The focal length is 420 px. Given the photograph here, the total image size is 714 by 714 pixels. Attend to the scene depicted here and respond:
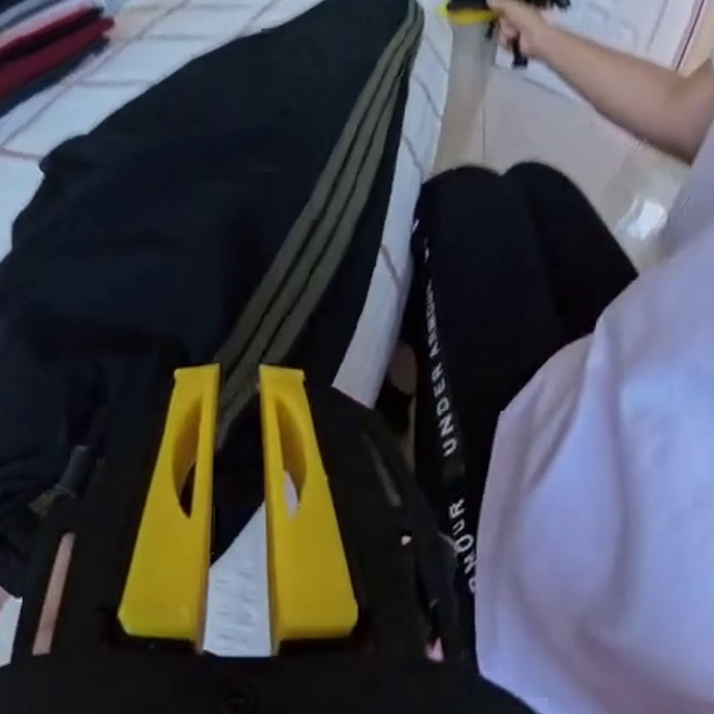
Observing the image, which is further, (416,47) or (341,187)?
(416,47)

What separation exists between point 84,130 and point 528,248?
0.653 m

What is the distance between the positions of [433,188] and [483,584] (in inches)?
20.65

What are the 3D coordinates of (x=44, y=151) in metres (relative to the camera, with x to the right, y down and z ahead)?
(-0.435, -0.320, 0.454)

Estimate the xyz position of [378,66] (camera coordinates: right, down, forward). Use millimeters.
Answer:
(72, -502, 650)

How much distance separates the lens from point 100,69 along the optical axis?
0.592 metres

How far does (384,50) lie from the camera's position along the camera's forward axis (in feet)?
2.271

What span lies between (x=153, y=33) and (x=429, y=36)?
626 mm

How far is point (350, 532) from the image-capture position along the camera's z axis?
0.078 m

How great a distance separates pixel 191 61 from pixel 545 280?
0.631m

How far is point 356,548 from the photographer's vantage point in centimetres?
7.5

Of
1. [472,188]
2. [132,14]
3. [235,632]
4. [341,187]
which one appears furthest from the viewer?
[132,14]

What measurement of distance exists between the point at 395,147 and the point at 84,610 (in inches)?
24.95

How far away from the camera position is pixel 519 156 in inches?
74.49

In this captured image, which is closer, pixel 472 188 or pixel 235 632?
pixel 235 632

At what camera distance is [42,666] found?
0.119 ft

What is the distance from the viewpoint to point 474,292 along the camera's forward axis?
0.517 meters

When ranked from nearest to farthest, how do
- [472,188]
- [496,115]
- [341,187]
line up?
[341,187] → [472,188] → [496,115]

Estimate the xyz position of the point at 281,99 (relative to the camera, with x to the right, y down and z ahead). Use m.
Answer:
(-0.083, -0.363, 0.524)

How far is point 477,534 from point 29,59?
97.8cm

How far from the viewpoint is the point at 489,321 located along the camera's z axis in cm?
49.6

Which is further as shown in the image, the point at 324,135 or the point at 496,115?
the point at 496,115

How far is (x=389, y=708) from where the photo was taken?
0.047 meters
